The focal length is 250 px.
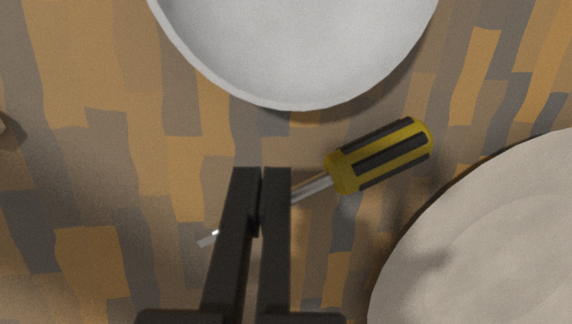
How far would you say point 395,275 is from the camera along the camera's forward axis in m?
0.172

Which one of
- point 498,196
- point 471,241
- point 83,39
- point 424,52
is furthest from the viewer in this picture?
point 471,241

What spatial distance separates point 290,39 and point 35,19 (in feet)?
0.333

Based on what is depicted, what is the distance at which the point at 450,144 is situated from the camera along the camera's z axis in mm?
155

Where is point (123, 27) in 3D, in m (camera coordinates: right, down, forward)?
(-0.068, -0.056, 0.105)

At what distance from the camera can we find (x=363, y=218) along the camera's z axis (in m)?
0.165

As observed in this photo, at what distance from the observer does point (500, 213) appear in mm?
180

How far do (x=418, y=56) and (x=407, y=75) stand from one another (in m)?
0.010

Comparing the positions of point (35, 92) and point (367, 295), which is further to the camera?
point (367, 295)

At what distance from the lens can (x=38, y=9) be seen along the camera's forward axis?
0.098 meters

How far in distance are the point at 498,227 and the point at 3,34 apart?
0.297 metres

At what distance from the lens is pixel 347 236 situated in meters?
0.169

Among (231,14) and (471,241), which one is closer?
(231,14)

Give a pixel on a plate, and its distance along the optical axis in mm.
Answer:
(489, 246), 191 mm

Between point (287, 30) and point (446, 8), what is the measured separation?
0.081 metres

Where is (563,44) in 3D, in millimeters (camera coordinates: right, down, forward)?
(157, -66, 143)

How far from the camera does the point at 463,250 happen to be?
18.8 centimetres

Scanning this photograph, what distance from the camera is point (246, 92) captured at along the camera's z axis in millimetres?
97

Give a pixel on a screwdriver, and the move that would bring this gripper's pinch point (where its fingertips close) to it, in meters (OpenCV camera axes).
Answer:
(361,163), offset (0.044, -0.005, 0.032)
